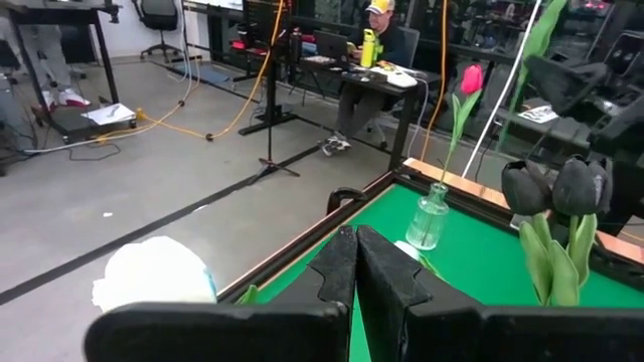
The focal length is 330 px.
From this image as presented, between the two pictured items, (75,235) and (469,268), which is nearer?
(469,268)

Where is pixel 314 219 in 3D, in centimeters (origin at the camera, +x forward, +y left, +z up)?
(198.0, 6.4, -21.6)

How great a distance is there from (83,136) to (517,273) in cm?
298.5

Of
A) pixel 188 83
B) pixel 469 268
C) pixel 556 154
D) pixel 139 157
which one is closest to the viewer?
pixel 469 268

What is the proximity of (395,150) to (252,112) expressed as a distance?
5.284 feet

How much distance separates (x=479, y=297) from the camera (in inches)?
21.10

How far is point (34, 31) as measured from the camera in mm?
2378

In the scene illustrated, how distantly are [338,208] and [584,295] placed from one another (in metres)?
0.471

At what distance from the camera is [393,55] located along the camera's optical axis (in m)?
2.674

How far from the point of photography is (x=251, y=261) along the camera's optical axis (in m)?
1.648

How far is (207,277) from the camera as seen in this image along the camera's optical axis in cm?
13.4

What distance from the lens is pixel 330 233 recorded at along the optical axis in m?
0.634

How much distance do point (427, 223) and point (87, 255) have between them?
1.691 meters

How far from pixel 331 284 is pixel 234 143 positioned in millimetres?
2825

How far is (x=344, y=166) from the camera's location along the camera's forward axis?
260.5cm

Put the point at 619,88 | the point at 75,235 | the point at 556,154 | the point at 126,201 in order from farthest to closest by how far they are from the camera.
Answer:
1. the point at 126,201
2. the point at 75,235
3. the point at 556,154
4. the point at 619,88

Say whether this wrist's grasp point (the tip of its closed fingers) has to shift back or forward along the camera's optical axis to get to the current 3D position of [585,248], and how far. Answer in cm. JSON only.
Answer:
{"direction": "forward", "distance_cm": 15.1}

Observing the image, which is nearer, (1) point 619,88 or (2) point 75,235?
(1) point 619,88

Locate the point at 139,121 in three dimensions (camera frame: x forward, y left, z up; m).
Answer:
(2.919, 1.679, 0.570)

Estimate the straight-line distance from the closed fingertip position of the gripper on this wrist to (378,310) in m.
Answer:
0.035

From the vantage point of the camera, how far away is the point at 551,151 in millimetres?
890

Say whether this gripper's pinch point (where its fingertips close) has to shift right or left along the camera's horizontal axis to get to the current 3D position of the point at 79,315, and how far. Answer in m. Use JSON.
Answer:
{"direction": "left", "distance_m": 1.010}

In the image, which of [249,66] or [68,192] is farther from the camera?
[249,66]

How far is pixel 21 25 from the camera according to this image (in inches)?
89.10

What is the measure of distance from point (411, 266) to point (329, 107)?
3.737 meters

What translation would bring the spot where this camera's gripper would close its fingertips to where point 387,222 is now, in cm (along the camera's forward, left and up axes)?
(57.6, -12.2, -6.2)

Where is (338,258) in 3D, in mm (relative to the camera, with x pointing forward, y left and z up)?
(79, -3, -18)
